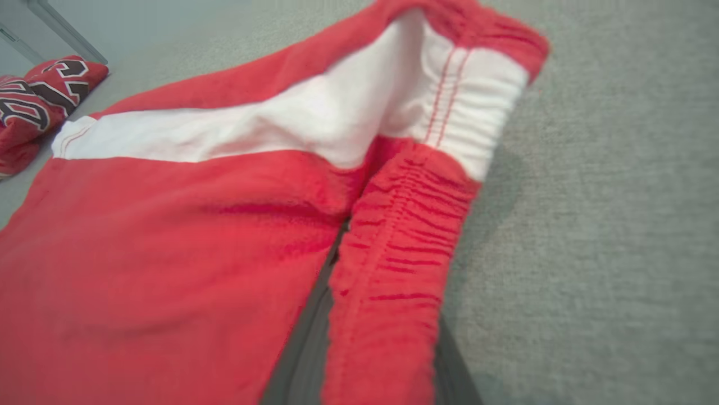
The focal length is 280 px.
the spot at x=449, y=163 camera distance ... 7.0 centimetres
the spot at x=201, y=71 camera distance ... 21.4 centimetres
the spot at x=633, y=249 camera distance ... 7.1 centimetres
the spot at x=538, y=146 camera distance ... 9.3 centimetres
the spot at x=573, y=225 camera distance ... 7.9 centimetres
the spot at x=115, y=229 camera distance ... 12.4 centimetres
